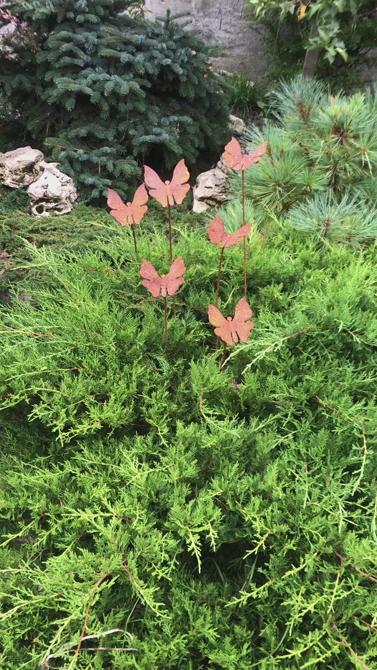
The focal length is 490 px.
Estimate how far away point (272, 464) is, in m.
0.884
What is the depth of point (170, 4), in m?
2.852
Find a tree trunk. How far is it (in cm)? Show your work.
Pixel: (310, 56)
Endpoints: (308, 76), (315, 23)
Apparent span = sqrt((315 - 308)^2 + (76 - 23)^2) = 53 px
True span ≈ 24.7 cm
Depth = focal length * true span / apparent span = 490 * 24.7 / 53 = 228.4 cm
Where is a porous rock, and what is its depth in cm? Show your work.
Pixel: (211, 188)
Endpoints: (197, 213), (224, 163)
Apparent span = sqrt((224 - 197)^2 + (213 - 163)^2) = 57 px
True span ≈ 22.3 cm
Depth = focal length * true span / apparent span = 490 * 22.3 / 57 = 191.7 cm
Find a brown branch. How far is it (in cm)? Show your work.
Pixel: (87, 612)
Endpoints: (71, 664), (109, 570)
Apparent span = sqrt((109 - 71)^2 + (664 - 570)^2) = 101 px
True span ≈ 15.9 cm
Depth = focal length * true span / apparent span = 490 * 15.9 / 101 = 77.1 cm
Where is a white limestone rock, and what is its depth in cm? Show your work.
Pixel: (51, 192)
Endpoints: (47, 216), (56, 163)
Apparent span = sqrt((56 - 47)^2 + (216 - 163)^2) = 54 px
True span ≈ 19.3 cm
Depth = focal length * true span / apparent span = 490 * 19.3 / 54 = 175.1 cm
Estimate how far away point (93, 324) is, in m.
1.046
